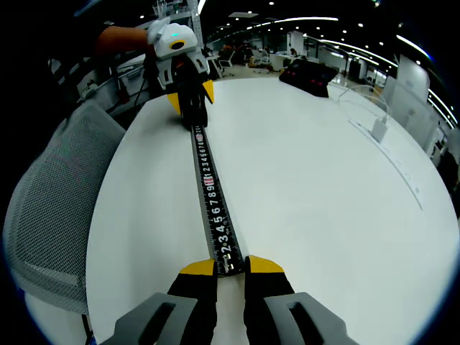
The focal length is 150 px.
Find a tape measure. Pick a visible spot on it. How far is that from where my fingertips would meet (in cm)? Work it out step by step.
Where the fingertips would meet: pixel (236, 252), depth ≈ 12.5 cm
Tape measure: pixel (221, 236), depth ≈ 13.0 cm
Ahead = object depth - fingertip depth = 13.0 - 12.5 = 0.5 cm
Right of the fingertips ≈ -1.3 cm
Down from the fingertips ≈ -1.4 cm
Total distance = √(ahead² + right² + down²) = √(0.5² + (-1.3)² + (-1.4)²) = 2.0 cm
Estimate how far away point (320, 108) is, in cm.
32.1
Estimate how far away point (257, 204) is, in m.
0.162
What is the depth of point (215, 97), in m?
0.370
